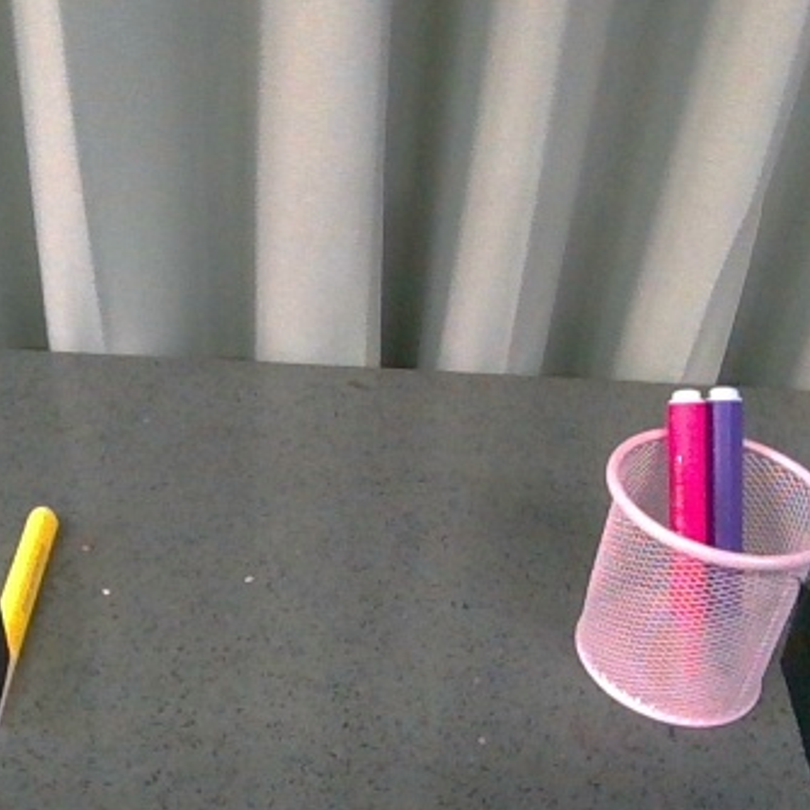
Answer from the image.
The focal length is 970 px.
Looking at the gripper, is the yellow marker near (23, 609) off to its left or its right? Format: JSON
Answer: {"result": "left"}
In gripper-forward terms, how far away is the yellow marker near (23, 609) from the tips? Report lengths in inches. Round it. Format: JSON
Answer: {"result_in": 10}
